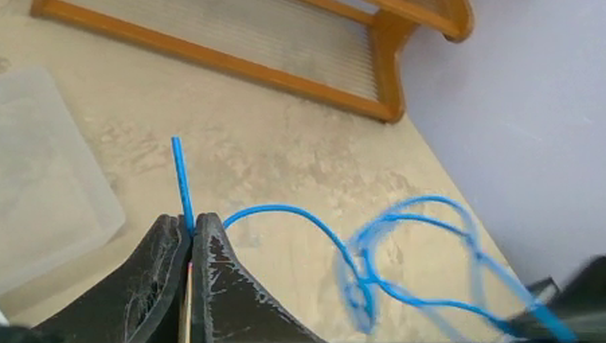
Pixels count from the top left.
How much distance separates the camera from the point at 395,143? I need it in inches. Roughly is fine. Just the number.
32

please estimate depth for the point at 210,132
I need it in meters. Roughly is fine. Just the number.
0.65

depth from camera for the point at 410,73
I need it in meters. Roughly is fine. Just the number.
0.89

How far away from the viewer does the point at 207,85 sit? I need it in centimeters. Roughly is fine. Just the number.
68

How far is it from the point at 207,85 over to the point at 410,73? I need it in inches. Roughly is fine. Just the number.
14

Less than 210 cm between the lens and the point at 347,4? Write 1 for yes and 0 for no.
1

